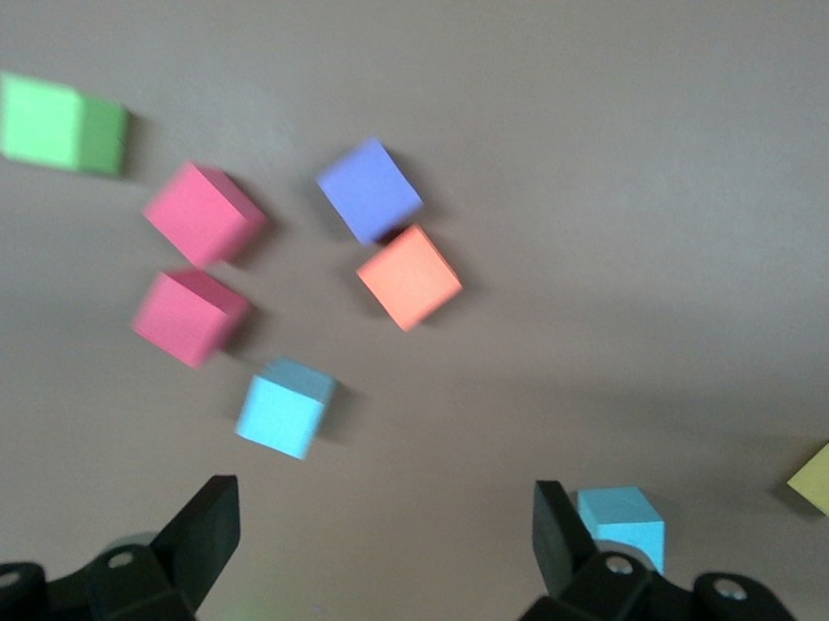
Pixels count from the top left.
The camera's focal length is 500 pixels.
The hand is nearer to either the small light blue foam cube @ (617, 514) or the orange block @ (409, 278), and that one is the orange block.
The depth of the blue block @ (367, 188) is 39.8 centimeters.
In the left-right direction, the blue block @ (367, 188) is displaced from the claw by 3.1 centimeters to the left.
